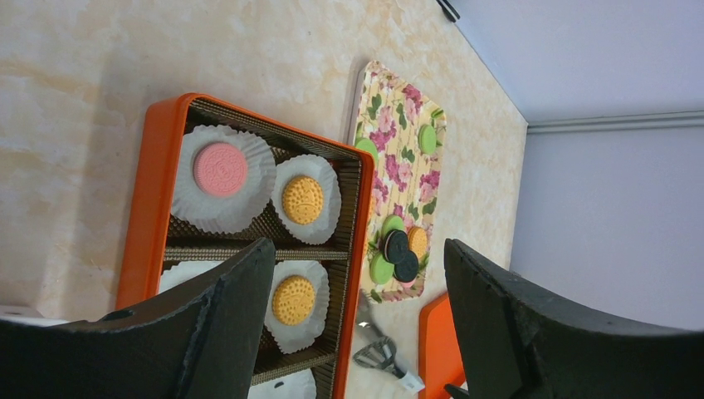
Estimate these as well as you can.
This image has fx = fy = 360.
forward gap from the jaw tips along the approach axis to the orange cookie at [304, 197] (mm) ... 153
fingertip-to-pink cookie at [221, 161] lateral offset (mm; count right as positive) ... -111
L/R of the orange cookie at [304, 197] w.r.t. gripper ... left
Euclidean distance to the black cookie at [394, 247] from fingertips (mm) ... 333
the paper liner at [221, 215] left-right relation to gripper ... left
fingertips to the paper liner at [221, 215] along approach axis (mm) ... 99
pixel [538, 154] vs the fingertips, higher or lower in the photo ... higher
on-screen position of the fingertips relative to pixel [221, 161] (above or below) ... below
